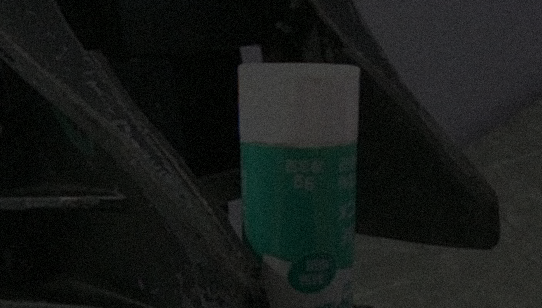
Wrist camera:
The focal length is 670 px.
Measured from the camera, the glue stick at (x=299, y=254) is 11 cm away.
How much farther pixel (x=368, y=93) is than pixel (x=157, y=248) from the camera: 4 cm.
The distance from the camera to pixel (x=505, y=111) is 83 cm.
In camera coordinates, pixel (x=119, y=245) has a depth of 13 cm.
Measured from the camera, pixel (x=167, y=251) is 12 cm away.
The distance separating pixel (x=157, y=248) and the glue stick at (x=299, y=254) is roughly 3 cm.
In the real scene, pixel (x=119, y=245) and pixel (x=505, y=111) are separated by 77 cm, point to point.
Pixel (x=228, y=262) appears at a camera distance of 11 cm.
